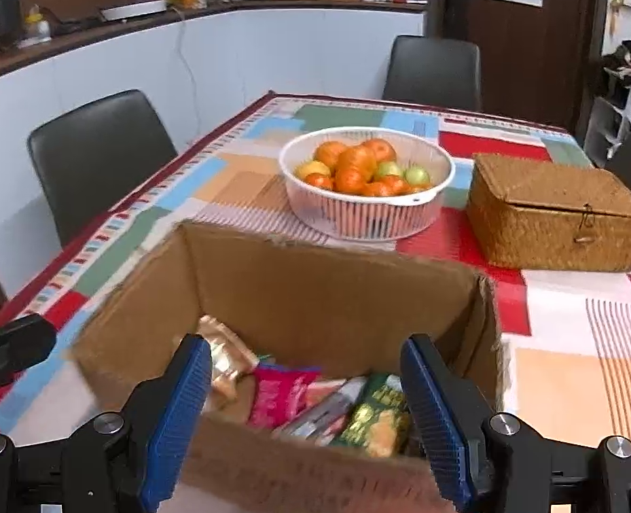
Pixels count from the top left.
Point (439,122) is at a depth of 0.974 m.
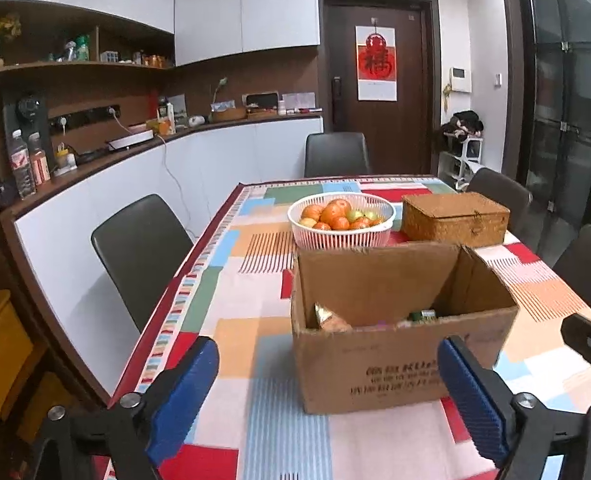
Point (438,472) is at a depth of 0.218 m.
